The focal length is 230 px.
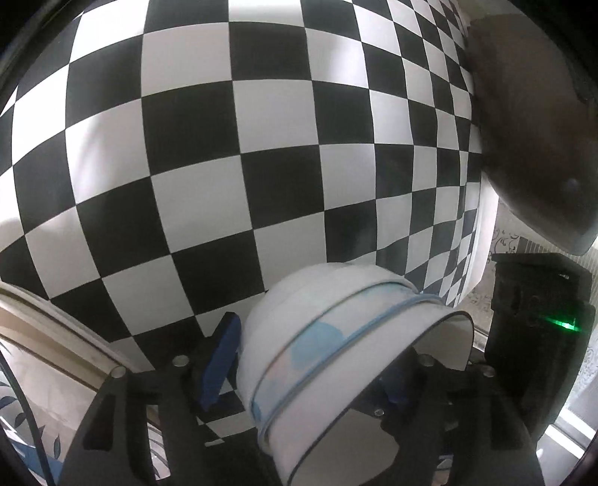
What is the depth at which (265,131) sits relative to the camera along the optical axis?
3.66 inches

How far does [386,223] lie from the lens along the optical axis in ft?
0.498

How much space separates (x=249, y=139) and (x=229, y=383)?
0.155 m

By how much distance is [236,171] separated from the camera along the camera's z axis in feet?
0.309

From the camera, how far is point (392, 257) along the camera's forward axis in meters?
0.171

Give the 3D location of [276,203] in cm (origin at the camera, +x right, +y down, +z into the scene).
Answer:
(-1.1, -2.4, 10.9)

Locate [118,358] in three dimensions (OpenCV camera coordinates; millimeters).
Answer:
(-109, 63, 95)

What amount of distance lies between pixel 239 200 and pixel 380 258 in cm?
11.1

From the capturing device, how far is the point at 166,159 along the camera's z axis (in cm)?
7.8

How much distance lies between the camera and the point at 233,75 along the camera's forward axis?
76mm

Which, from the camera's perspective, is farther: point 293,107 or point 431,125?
point 431,125

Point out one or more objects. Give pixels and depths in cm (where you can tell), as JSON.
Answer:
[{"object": "checkered cloth", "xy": [232, 157], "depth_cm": 9.1}, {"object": "patterned plate", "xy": [319, 349]}]

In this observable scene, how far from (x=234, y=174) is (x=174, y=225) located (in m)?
0.035

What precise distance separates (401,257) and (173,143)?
0.581ft

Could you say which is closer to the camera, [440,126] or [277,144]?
[277,144]

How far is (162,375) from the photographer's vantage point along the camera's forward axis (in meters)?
0.068

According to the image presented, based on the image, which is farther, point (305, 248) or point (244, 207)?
point (305, 248)

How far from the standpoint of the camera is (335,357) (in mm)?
73
